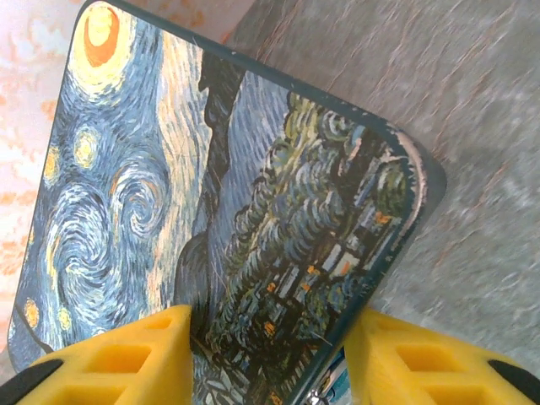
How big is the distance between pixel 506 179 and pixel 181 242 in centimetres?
10.9

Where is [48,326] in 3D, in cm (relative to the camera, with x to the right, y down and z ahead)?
(-9.0, 5.1, 13.1)

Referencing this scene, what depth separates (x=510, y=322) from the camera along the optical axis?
0.375 ft

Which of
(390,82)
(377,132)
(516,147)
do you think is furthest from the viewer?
(390,82)

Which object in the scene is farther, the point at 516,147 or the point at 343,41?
the point at 343,41

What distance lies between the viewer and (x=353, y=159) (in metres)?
0.063

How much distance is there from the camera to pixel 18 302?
145mm

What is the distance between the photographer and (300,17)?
15.0 centimetres

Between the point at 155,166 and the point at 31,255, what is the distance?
0.085 metres

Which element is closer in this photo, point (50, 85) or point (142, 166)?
point (142, 166)

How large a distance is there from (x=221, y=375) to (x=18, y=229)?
20.2 centimetres

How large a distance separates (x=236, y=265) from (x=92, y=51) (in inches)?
3.24

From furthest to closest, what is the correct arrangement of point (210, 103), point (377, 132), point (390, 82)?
point (390, 82) > point (210, 103) > point (377, 132)

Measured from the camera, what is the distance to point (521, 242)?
112 millimetres

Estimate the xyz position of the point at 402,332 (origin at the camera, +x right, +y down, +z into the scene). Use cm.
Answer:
(2.8, 2.9, 7.1)

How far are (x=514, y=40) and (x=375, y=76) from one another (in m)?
0.046

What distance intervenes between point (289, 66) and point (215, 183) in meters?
0.095

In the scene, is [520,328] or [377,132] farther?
[520,328]

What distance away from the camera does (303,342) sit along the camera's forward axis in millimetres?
72

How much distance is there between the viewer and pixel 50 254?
12.5cm

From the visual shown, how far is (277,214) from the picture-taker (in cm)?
7.3

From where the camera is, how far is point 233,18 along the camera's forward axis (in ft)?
0.543

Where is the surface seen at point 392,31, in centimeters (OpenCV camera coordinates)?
(4.7, -6.6, 12.9)
